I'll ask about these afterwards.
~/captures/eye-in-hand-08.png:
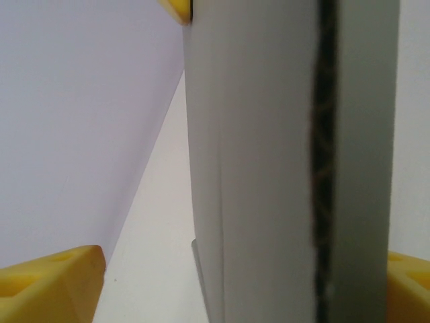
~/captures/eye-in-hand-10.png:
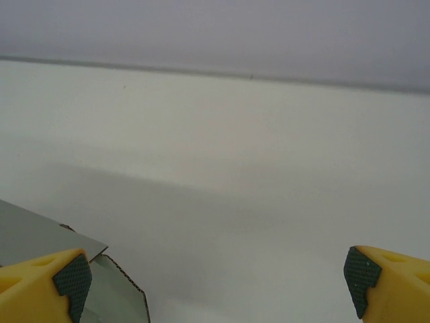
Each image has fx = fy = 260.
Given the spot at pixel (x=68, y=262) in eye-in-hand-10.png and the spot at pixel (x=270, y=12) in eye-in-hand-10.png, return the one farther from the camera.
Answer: The spot at pixel (x=270, y=12) in eye-in-hand-10.png.
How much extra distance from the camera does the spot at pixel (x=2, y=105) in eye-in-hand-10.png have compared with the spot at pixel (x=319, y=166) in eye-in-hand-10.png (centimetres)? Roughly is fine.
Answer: Approx. 14cm.
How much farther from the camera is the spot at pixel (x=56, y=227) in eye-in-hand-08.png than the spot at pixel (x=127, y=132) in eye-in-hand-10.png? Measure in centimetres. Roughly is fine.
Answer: 6cm.
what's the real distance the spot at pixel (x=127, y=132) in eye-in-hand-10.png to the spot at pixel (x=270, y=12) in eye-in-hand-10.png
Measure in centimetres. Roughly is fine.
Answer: Approx. 29cm.
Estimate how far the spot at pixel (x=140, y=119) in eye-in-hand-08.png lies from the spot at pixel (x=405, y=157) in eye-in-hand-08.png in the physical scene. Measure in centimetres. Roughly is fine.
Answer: Approx. 49cm.
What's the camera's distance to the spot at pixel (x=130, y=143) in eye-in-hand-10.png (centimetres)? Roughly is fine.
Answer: Approx. 41cm.
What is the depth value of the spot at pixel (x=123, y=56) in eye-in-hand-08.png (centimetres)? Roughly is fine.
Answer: Approx. 52cm.
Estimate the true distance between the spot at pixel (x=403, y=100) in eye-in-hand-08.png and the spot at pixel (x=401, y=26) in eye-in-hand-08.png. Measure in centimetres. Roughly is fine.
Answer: Approx. 8cm.
